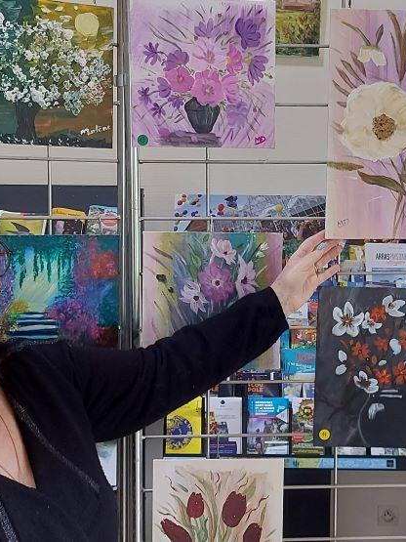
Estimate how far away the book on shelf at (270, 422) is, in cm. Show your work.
Edge pixels: (268, 397), (268, 455)
Physical size ≈ 17.3 cm
Size in the image = 455 - 397 = 58 px
Focal length ≈ 700 px
Depth = focal length * physical size / size in the image = 700 * 17.3 / 58 = 208.8 cm
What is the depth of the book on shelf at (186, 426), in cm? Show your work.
Edge pixels: (196, 397), (195, 456)
Physical size ≈ 16.0 cm
Size in the image = sqrt((196 - 195)^2 + (456 - 397)^2) = 59 px
Depth = focal length * physical size / size in the image = 700 * 16.0 / 59 = 189.8 cm
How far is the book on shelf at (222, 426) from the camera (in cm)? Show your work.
Edge pixels: (224, 396), (224, 456)
Physical size ≈ 17.8 cm
Size in the image = 456 - 396 = 60 px
Depth = focal length * physical size / size in the image = 700 * 17.8 / 60 = 207.7 cm
